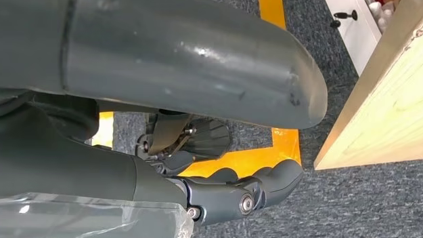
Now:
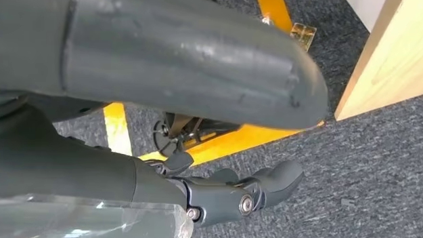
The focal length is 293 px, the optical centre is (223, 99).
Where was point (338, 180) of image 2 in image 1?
[305, 229]
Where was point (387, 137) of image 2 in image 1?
[361, 196]
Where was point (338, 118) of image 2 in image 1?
[316, 167]
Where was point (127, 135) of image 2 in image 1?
[111, 142]
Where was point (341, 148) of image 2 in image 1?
[314, 198]
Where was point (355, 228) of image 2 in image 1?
out of view
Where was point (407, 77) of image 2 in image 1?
[381, 152]
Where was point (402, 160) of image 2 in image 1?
[371, 222]
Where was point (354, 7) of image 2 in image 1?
[354, 60]
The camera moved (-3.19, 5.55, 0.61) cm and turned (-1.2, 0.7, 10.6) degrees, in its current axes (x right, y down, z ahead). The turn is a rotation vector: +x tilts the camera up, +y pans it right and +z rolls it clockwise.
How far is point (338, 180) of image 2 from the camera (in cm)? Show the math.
Same point in image 1: (305, 229)
Lens distortion: small
Without the rotation = (305, 229) rotated by (1.2, -0.7, -10.6) degrees = (322, 205)
Shift in y = 205 - 180 = 25 px
Pixels from centre = 205 - 99 = 106 px
Depth = (focal length · move down - pixels from centre · move ahead) / shift = (293 · 5.55 - 106 · 0.61) / 25 = (1626.15 - 64.66) / 25 = 1561.49 / 25 = 62.5 cm
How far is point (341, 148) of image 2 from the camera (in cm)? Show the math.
Same point in image 1: (314, 198)
Lens distortion: small
Without the rotation = (314, 198) rotated by (1.2, -0.7, -10.6) degrees = (325, 173)
Shift in y = 173 - 148 = 25 px
Pixels from centre = 173 - 99 = 74 px
Depth = (focal length · move down - pixels from centre · move ahead) / shift = (293 · 5.55 - 74 · 0.61) / 25 = (1626.15 - 45.14) / 25 = 1581.01 / 25 = 63.2 cm
